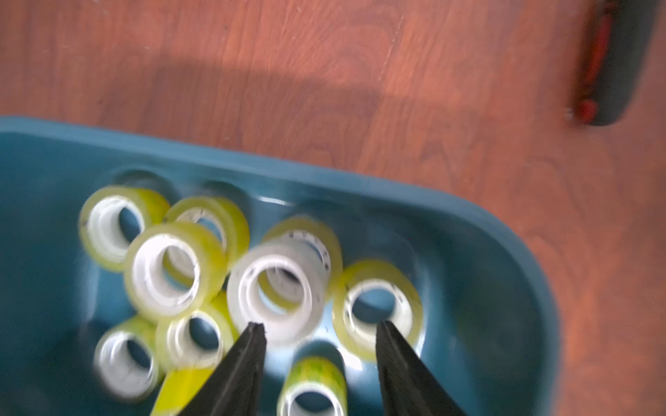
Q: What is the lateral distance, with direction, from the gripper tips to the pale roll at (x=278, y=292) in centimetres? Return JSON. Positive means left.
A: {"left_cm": 2.6}
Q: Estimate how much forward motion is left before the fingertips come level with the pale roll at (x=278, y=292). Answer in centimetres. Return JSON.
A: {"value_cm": 3.1}
